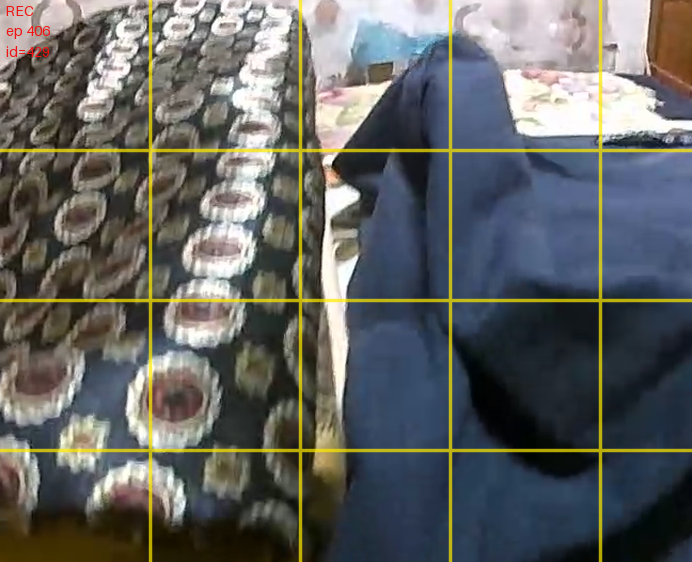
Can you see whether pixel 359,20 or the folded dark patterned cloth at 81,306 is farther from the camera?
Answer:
pixel 359,20
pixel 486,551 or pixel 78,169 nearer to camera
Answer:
Pixel 486,551, it seems.
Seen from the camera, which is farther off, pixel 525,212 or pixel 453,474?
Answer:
That's pixel 525,212.
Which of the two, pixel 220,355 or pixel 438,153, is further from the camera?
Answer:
Pixel 438,153 is farther.
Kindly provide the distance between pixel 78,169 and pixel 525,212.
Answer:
Best guess: 5.2 inches.
